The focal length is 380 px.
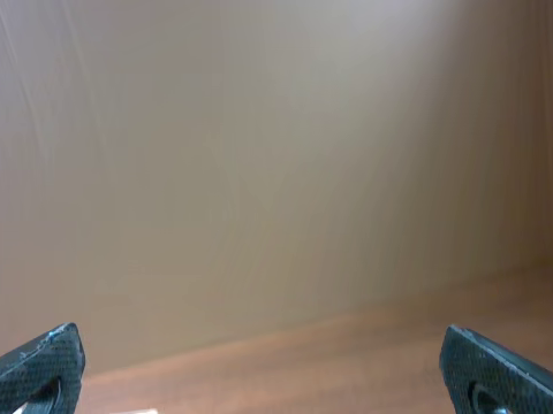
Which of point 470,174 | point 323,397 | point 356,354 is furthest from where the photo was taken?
point 470,174

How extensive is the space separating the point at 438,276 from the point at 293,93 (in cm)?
39.8

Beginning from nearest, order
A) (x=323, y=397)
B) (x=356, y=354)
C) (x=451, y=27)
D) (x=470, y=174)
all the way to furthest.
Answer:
(x=323, y=397), (x=356, y=354), (x=451, y=27), (x=470, y=174)

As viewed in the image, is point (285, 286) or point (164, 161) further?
point (285, 286)

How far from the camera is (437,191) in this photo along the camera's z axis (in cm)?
62.2

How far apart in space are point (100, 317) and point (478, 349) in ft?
2.20

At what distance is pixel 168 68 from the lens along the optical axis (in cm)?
56.0

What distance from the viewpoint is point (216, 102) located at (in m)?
0.57

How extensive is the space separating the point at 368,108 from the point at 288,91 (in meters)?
0.13

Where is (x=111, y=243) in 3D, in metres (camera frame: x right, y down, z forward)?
(-0.272, 0.060, 0.610)

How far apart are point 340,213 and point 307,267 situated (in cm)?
10.8

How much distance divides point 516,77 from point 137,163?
0.62m

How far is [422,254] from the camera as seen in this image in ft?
2.10

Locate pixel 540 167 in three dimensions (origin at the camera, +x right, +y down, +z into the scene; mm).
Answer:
(441, -66, 623)

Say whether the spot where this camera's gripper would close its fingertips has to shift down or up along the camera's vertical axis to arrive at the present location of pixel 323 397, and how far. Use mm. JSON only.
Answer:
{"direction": "down", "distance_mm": 197}

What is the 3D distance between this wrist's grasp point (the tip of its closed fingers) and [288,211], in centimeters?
52.1

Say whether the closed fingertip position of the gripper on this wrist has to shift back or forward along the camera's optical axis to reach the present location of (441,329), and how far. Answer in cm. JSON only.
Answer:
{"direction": "forward", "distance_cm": 43.5}

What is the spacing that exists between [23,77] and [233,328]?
51.7 centimetres

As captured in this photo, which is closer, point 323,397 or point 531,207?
point 323,397

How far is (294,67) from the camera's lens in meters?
0.57

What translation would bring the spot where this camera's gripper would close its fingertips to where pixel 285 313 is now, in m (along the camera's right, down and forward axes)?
(0.016, 0.150, 0.553)

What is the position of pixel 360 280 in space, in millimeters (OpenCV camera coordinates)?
(143, 126, 644)

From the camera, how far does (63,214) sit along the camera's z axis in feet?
1.96

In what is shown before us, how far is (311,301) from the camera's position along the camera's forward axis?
2.121ft

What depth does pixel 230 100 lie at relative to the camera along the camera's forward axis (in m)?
0.57

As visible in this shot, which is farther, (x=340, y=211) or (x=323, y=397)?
(x=340, y=211)

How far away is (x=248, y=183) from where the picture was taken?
602mm
